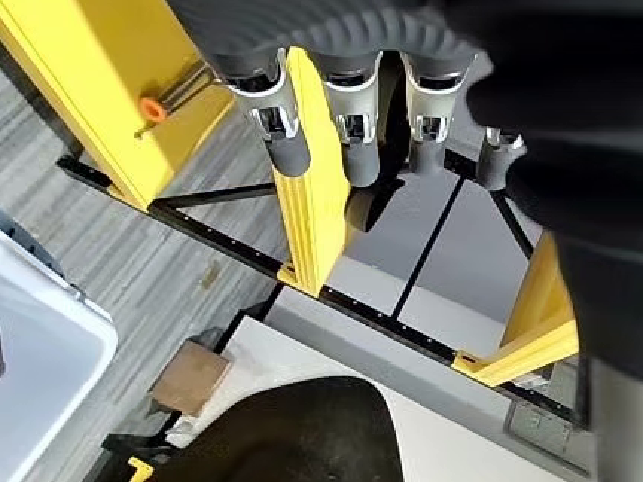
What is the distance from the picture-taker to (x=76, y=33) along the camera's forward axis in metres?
0.622

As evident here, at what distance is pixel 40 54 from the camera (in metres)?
0.598

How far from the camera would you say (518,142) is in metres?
0.151

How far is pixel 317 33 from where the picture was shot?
0.085m

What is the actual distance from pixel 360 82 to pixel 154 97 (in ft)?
2.258

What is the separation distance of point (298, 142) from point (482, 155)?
0.071 m

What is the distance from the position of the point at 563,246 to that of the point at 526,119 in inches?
0.71

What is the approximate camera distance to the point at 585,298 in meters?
0.060

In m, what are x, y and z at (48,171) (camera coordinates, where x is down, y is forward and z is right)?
(-0.117, 0.898, -0.468)

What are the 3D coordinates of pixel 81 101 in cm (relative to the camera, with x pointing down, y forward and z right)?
(-18.0, 67.5, -30.9)

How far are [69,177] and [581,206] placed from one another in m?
1.011

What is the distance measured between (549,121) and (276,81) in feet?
0.318

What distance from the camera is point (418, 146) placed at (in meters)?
0.188

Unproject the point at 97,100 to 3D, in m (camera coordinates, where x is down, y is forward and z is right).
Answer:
(-0.187, 0.692, -0.296)

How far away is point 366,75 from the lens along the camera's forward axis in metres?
0.144

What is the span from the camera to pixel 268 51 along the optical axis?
114 mm

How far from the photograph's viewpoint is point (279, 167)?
0.652ft
